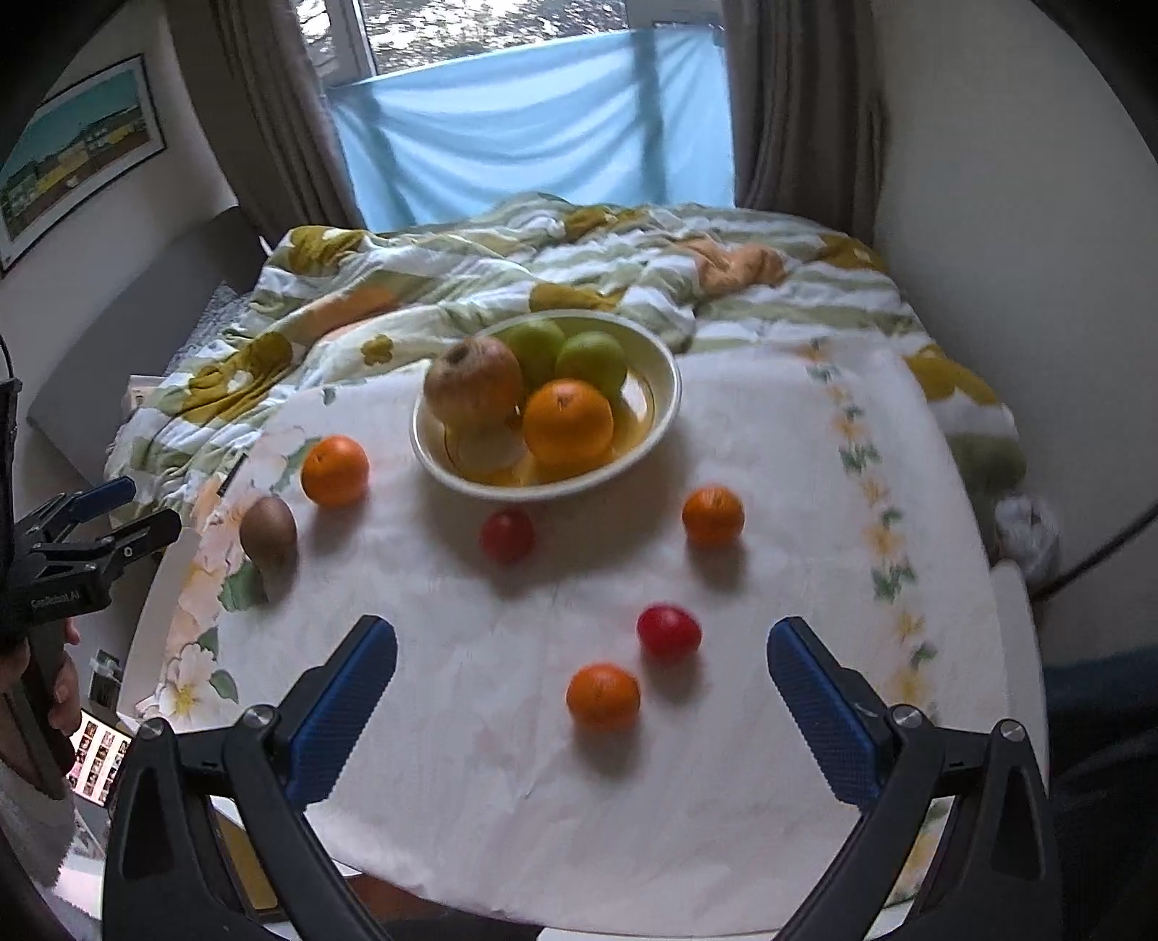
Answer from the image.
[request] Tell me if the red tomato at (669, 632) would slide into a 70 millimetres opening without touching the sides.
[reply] yes
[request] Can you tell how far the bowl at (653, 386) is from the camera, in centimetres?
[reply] Approximately 32.7 centimetres.
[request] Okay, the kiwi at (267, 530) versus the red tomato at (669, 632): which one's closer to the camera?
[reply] The red tomato, I think.
